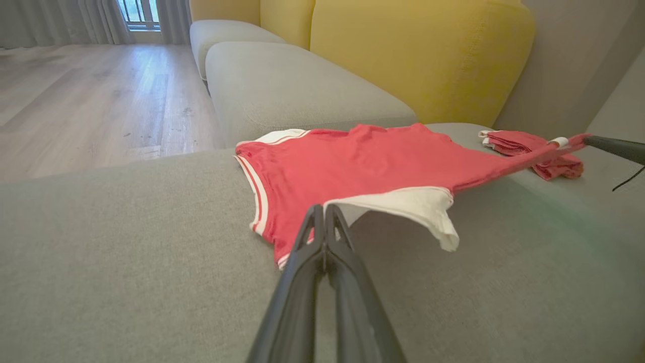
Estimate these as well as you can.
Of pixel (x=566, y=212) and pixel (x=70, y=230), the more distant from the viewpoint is pixel (x=566, y=212).
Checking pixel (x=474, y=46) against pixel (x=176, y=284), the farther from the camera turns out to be pixel (x=474, y=46).
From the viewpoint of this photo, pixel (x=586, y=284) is 269 millimetres away.
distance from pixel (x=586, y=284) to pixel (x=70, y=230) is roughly 571 millimetres
